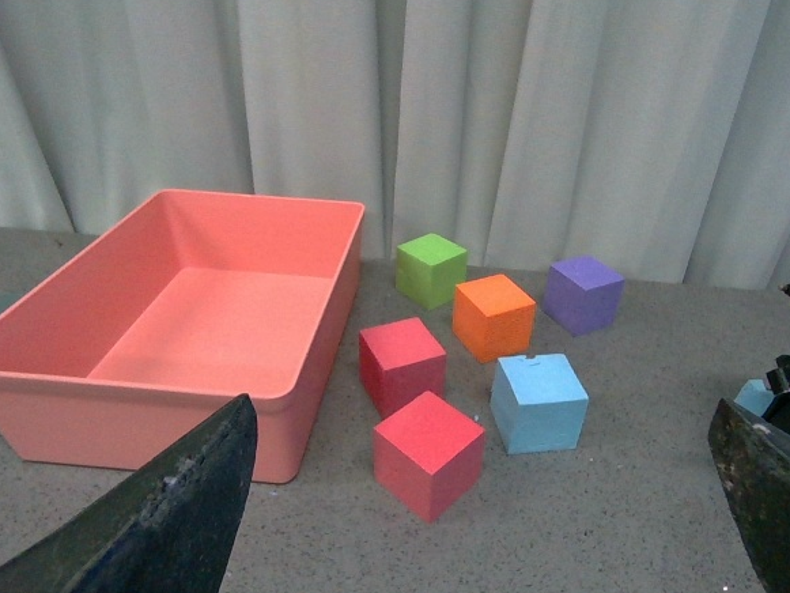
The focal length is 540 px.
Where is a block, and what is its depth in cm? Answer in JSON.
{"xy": [427, 448], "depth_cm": 38.5}
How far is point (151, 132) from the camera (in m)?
0.682
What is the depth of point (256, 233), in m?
0.654
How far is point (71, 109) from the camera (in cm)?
67.8
